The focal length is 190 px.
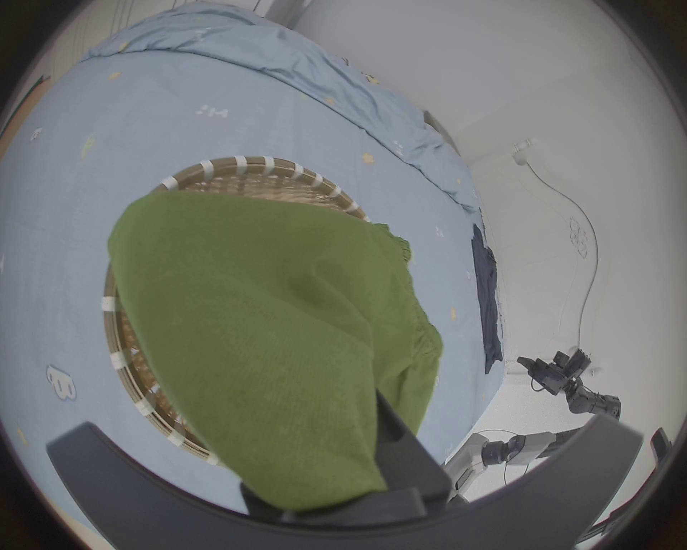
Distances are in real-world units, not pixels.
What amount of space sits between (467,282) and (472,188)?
0.551 m

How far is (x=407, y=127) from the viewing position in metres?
0.483

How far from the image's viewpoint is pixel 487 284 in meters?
0.699

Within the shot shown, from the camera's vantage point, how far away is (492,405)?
2.040 ft

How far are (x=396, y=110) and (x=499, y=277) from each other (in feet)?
3.432

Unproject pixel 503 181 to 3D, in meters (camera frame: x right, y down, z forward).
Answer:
(1.062, -0.624, 0.902)

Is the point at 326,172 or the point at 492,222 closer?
the point at 326,172

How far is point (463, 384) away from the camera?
1.454ft

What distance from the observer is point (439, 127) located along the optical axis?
1.137 meters

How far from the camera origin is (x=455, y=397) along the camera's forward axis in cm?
40.4

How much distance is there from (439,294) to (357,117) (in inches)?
19.84

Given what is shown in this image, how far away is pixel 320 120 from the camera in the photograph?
1.074 ft

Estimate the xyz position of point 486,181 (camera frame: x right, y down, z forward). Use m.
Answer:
(0.995, -0.651, 1.006)

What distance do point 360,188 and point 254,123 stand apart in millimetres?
225

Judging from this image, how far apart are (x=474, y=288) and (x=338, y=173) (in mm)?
647

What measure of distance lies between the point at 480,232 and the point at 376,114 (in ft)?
2.547

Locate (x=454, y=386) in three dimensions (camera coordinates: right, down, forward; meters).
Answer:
(0.300, 0.299, 0.409)

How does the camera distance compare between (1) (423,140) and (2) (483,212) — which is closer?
(1) (423,140)

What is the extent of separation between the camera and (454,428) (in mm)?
383

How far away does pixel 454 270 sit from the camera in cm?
53.1

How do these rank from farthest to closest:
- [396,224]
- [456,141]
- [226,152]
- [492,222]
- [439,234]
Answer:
[456,141] → [492,222] → [439,234] → [396,224] → [226,152]

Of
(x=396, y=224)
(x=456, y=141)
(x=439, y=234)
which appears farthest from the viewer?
(x=456, y=141)

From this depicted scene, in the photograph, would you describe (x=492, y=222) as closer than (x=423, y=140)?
No
